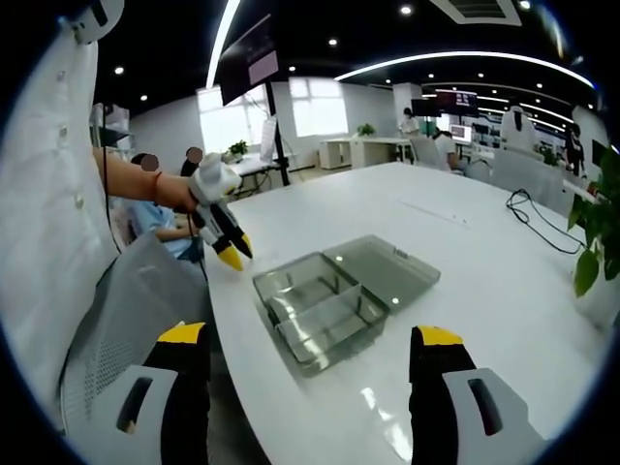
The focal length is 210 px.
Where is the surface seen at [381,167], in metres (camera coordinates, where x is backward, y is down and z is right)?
(-1.113, -0.412, 0.418)

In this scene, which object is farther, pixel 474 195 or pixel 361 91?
pixel 361 91

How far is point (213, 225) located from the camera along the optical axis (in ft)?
1.032

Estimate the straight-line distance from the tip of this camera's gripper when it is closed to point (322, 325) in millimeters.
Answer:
132

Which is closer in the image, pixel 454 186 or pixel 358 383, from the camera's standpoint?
pixel 358 383

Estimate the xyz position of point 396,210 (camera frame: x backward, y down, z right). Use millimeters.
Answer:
(-543, -74, 244)

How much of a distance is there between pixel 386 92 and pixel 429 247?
7144 millimetres

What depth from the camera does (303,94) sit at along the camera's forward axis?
14.556ft

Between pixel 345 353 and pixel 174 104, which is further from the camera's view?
pixel 174 104

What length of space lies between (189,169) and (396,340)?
3694 millimetres

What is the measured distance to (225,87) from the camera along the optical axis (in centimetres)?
92.3

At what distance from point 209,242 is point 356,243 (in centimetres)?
25.3

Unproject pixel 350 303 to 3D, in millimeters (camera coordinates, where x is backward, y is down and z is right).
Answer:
(-250, 86, 51)

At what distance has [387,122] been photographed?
5.600 m

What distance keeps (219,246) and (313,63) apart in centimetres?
553.3

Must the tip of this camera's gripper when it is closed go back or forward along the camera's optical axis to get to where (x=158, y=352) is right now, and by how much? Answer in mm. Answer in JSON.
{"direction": "back", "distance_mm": 40}

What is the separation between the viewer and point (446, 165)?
1.681 meters

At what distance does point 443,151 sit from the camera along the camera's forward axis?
164.6 cm

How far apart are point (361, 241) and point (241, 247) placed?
229mm

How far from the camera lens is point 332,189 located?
78.4 centimetres

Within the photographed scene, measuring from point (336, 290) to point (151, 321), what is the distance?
269 mm

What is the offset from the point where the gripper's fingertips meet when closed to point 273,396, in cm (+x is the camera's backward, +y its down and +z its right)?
(-4.2, 10.9, -4.3)

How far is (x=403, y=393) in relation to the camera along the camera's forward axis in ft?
0.488

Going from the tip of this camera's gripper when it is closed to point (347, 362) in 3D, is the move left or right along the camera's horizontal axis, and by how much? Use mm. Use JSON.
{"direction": "right", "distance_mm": 38}

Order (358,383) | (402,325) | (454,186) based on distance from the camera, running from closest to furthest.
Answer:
(358,383), (402,325), (454,186)

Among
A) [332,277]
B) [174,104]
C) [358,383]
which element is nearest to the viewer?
[358,383]

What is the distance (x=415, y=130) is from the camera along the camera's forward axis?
10.690 ft
